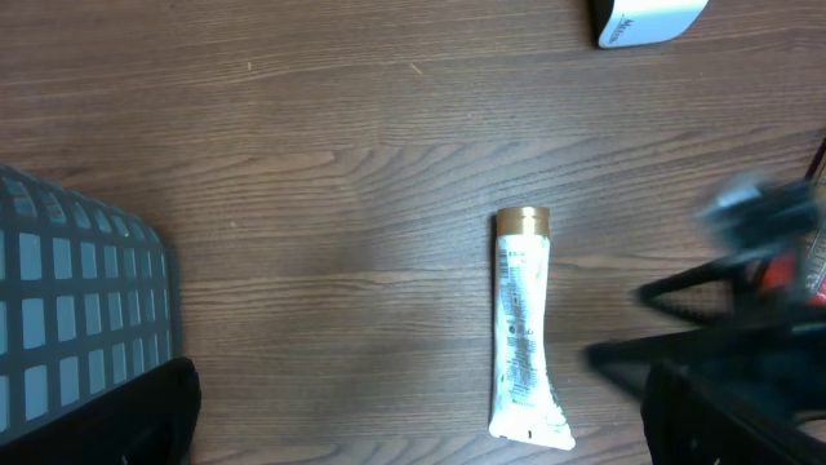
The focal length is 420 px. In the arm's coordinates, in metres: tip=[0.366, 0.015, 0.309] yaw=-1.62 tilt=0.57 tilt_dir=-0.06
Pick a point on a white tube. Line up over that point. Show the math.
White tube: pixel (529, 420)
Where the gripper would land: (411, 305)
Gap right in the picture: about 0.104 m
Gap up in the picture: about -0.096 m
Picture right, in the arm's axes = (cos(yaw), sin(yaw)) = (cos(-1.62), sin(-1.62)) = (-0.049, -0.999)
Picture up, in the arm's axes = (-sin(yaw), cos(yaw)) = (0.999, -0.049)
Move = gap right * picture right + gap up * picture up = 0.104 * (-0.049, -0.999) + (-0.096) * (0.999, -0.049) = (-0.101, -0.099) m
New position = tip + move = (0.366, 0.015) + (-0.101, -0.099) = (0.265, -0.084) m
Length of the move = sqrt((-0.101)^2 + (-0.099)^2) = 0.141 m
Lined up already (within 0.02 m)? 0.141 >= 0.02, so no
